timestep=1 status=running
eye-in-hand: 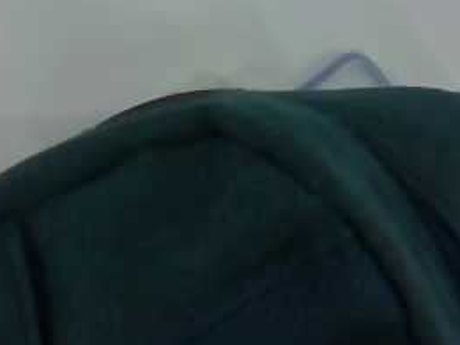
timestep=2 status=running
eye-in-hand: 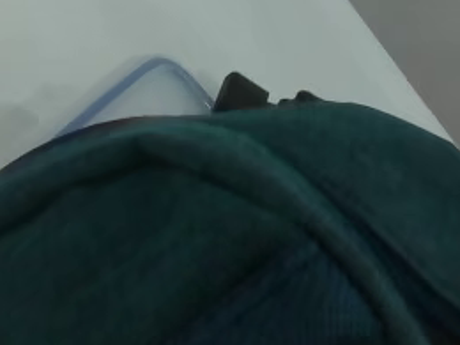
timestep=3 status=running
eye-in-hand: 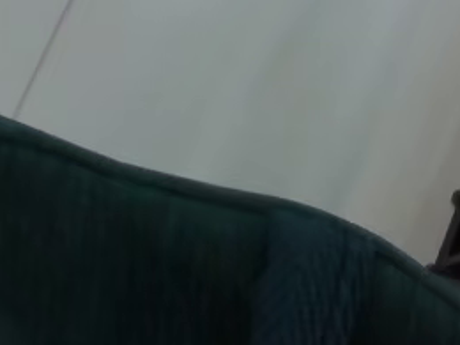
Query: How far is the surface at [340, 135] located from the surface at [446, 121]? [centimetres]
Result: 43.5
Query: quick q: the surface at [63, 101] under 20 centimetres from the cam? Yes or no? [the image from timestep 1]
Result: No
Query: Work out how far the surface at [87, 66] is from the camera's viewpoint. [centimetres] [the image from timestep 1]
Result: 43.3
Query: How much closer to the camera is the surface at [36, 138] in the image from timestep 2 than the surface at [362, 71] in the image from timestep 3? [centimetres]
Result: 77.4
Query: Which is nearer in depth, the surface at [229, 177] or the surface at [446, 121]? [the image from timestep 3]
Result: surface at [229, 177]
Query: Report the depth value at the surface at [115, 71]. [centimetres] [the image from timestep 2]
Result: 52.6
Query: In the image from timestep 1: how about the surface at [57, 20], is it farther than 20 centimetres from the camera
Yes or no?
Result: Yes
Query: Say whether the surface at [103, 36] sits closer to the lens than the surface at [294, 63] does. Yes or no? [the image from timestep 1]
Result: Yes
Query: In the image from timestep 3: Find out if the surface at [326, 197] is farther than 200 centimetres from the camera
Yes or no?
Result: No
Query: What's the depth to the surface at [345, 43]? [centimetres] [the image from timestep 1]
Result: 60.0
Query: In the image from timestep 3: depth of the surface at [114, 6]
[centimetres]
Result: 73.7
